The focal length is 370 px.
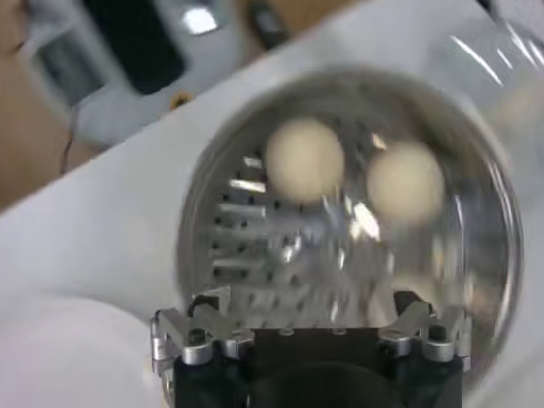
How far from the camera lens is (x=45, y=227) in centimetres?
46.0

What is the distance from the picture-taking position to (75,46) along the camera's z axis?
0.968 m

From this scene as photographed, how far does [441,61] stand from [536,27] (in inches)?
7.20

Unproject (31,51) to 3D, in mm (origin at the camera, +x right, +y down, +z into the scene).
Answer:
(-607, -384, 947)

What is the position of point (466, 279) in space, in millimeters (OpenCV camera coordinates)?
(200, 78, 362)

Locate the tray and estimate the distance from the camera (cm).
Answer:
(263,234), 35.1 cm

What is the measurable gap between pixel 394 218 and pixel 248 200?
143mm

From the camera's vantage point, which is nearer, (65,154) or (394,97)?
(394,97)

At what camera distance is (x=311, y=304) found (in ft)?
1.158

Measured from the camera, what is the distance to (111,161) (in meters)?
0.478

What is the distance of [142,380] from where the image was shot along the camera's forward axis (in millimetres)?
452

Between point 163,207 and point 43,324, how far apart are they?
19.5 centimetres

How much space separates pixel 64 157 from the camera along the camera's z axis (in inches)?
45.46

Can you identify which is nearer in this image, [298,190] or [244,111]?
[244,111]

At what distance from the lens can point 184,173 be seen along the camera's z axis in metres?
0.489

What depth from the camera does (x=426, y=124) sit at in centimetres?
33.9

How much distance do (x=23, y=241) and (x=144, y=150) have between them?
0.596 feet

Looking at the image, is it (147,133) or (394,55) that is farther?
(394,55)
